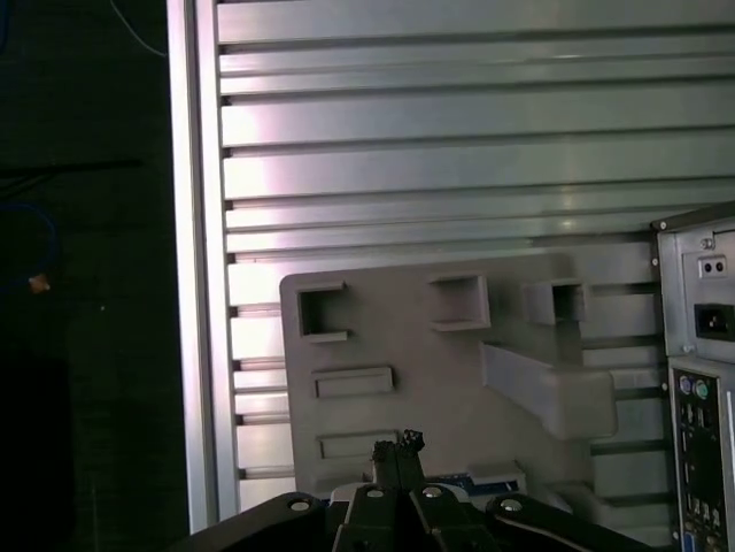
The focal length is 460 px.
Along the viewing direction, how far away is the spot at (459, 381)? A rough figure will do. That's 33 centimeters.
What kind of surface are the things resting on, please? A grooved, silvery metal surface.
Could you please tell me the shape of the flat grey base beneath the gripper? It is roughly rectangular with rounded corners.
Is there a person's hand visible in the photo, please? No, there isn't.
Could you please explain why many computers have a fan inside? A fan moves air through the computer to carry heat away from its parts.
